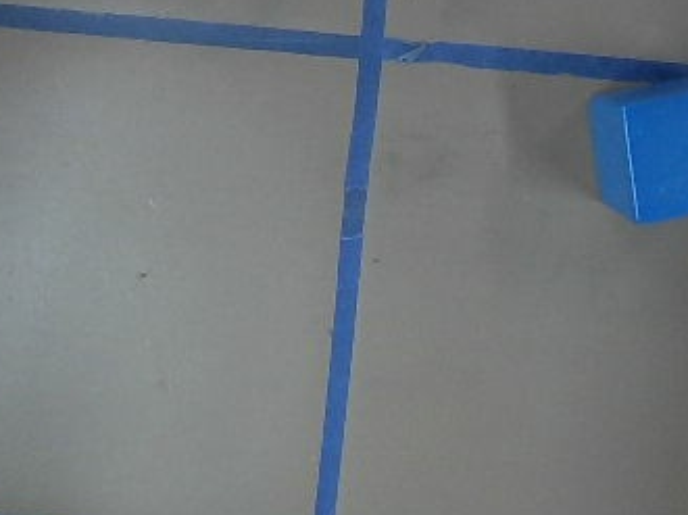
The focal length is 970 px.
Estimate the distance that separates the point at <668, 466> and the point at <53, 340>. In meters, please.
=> About 0.298 m apart.
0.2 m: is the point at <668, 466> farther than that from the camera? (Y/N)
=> Y
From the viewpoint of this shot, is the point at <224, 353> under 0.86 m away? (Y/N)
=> Y
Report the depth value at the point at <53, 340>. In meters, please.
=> It's roughly 0.446 m from the lens.
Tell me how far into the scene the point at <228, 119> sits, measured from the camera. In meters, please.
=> I'd say 0.426 m.
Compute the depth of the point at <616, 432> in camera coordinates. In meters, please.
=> The depth is 0.466 m.
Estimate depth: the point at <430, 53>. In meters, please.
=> The depth is 0.423 m.
